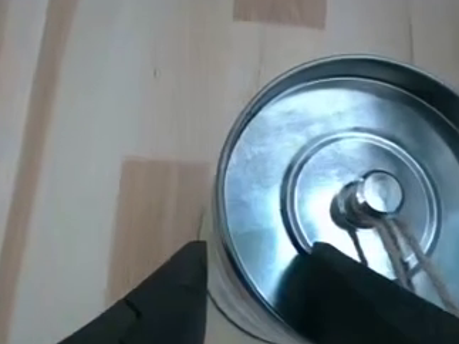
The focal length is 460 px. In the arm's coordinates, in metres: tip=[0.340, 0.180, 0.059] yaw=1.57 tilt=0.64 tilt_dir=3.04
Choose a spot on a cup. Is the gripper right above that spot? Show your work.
Cup: pixel (373, 196)
Spot straight below the gripper: (261, 261)
Gap right in the picture ≈ 0.021 m
Gap up in the picture ≈ 0.012 m
Picture right, in the arm's axes = (cos(yaw), sin(yaw)) = (cos(1.57), sin(1.57)) = (0.001, 1.000)
Picture up, in the arm's axes = (-sin(yaw), cos(yaw)) = (-1.000, 0.001)
Move = gap right × picture right + gap up × picture up = 0.021 × (0.001, 1.000) + 0.012 × (-1.000, 0.001) = (-0.012, 0.021) m
Target = tip + move = (0.340, 0.180) + (-0.012, 0.021) = (0.328, 0.201) m
Distance to move = √((-0.012)² + 0.021²) = 0.024 m
Lined up (within 0.02 m)? 0.024 ≥ 0.02, so no
